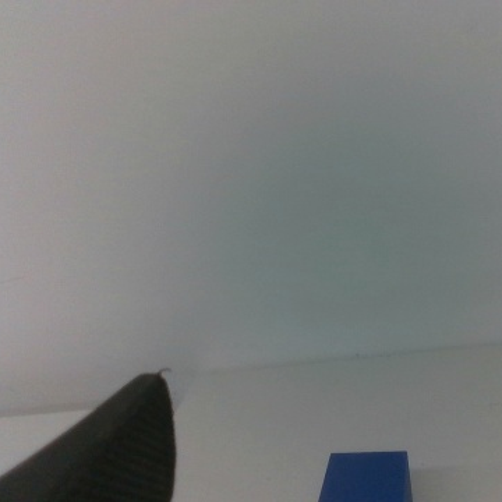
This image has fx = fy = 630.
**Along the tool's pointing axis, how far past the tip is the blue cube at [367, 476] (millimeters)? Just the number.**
209

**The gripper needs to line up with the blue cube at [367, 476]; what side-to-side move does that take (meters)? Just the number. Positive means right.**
+0.011

